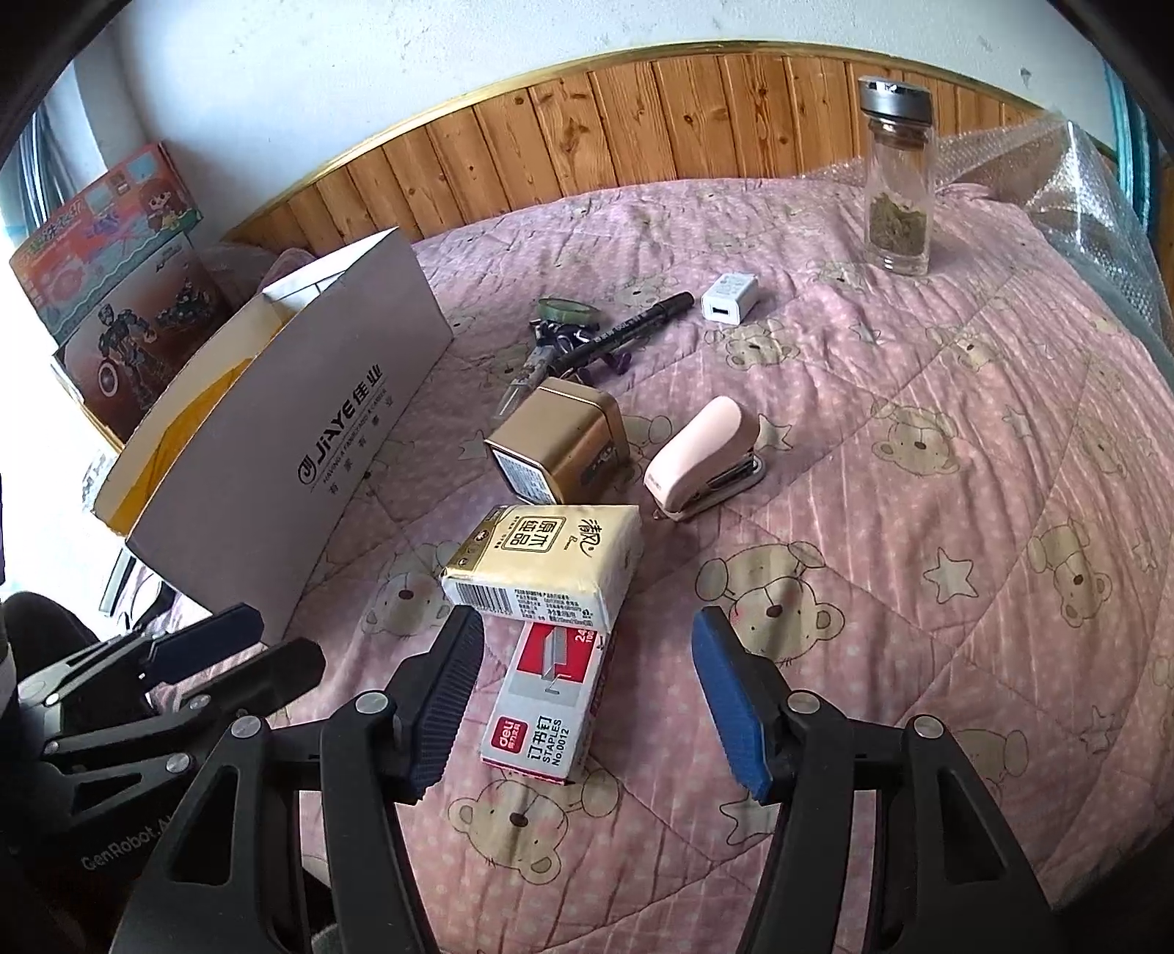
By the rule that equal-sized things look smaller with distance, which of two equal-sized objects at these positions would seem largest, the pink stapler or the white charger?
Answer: the pink stapler
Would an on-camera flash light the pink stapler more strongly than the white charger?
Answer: yes
